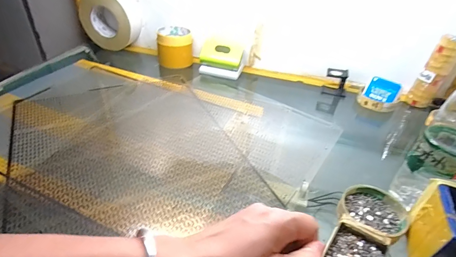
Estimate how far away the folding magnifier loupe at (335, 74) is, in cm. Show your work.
Edges: (338, 69), (333, 96)
Real size ≈ 6.3 cm
Size in the image = √((338 − 333)² + (96 − 69)²) = 27 px
Focal length ≈ 280 px
Depth = focal length × real size ÷ size in the image = 280 × 6.3 ÷ 27 = 65.3 cm
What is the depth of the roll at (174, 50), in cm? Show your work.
Edges: (174, 26), (174, 69)
Real size ≈ 10.7 cm
Size in the image = 69 − 26 = 43 px
Depth = focal length × real size ÷ size in the image = 280 × 10.7 ÷ 43 = 69.7 cm
